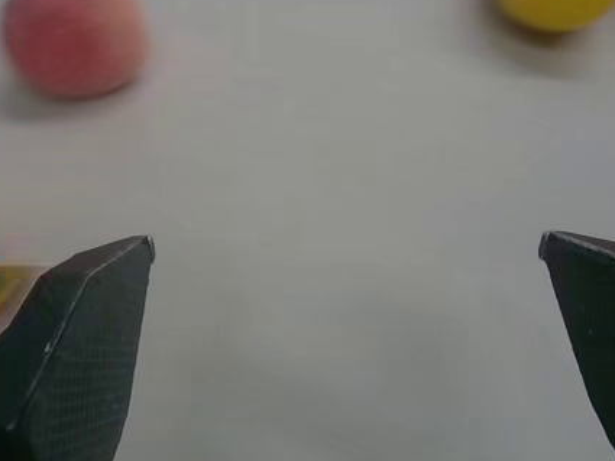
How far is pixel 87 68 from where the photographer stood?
0.689ft

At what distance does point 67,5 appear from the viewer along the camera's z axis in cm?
20.7

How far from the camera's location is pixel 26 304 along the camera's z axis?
6.8 cm

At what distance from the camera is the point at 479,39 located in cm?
23.9

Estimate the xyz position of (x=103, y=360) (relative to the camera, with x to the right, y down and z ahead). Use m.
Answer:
(-0.027, 0.017, 0.075)

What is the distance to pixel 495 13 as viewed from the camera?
9.98 inches

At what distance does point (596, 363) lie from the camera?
0.087 m

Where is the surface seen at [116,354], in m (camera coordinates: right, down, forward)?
(-0.027, 0.018, 0.080)

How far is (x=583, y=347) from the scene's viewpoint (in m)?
0.091

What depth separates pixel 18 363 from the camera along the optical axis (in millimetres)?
60

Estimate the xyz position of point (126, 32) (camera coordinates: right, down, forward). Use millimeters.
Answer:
(-71, -78, 219)

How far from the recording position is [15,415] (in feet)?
0.182

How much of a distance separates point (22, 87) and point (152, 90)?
51 mm
